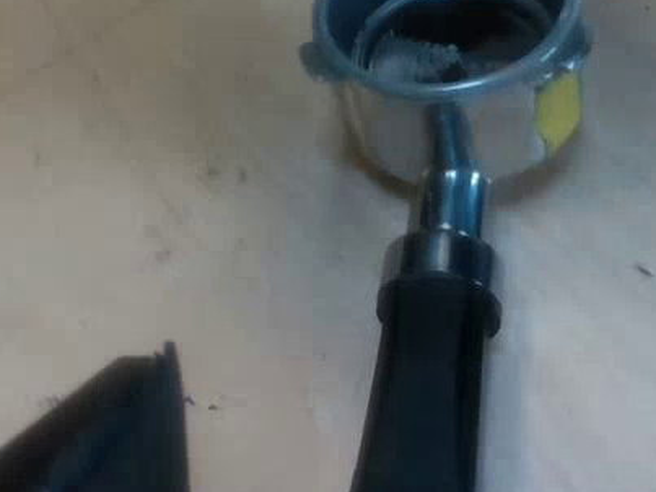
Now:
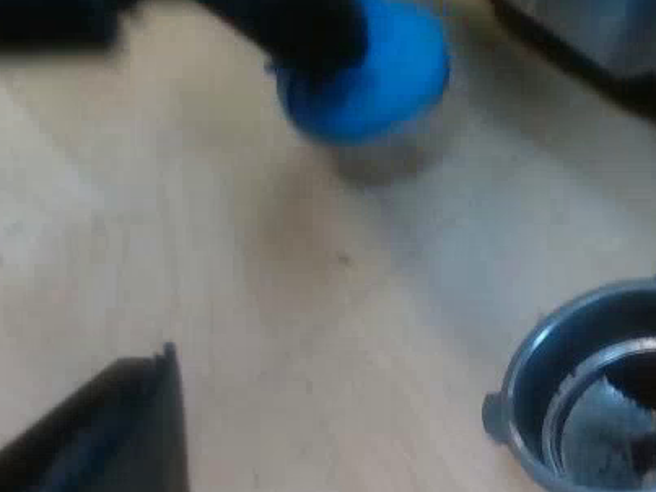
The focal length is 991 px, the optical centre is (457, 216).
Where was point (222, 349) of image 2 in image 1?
[1, 44]
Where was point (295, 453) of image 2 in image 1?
[80, 135]
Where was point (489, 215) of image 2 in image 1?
out of view
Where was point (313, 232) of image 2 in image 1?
out of view
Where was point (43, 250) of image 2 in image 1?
out of view
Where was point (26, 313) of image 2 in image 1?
out of view
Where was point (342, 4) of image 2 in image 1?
out of view
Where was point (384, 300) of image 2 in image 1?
[178, 0]
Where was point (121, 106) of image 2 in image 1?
out of view
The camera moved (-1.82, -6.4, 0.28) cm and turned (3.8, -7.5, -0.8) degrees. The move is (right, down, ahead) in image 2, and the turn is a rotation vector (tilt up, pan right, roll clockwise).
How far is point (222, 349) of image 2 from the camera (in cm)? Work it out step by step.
In image 1: (1, 44)
Lens distortion: small
Without the rotation = (1, 44) rotated by (-3.8, 7.5, 0.8) degrees = (155, 113)
Parallax in y = 113 - 349 = -236 px
Pixels from centre = 113 - 216 = -103 px
Depth = (focal length × move down - pixels from centre × move ahead) / parallax = (991 × (-6.4) - (-103) × 0.28) / (-236) = (-6342.4 - (-28.84)) / (-236) = -6313.56 / (-236) = 26.8 cm
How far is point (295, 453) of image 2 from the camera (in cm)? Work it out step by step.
In image 1: (80, 135)
Lens distortion: small
Without the rotation = (80, 135) rotated by (-3.8, 7.5, 0.8) degrees = (224, 199)
Parallax in y = 199 - 453 = -254 px
Pixels from centre = 199 - 216 = -17 px
Depth = (focal length × move down - pixels from centre × move ahead) / parallax = (991 × (-6.4) - (-17) × 0.28) / (-254) = (-6342.4 - (-4.76)) / (-254) = -6337.64 / (-254) = 25.0 cm
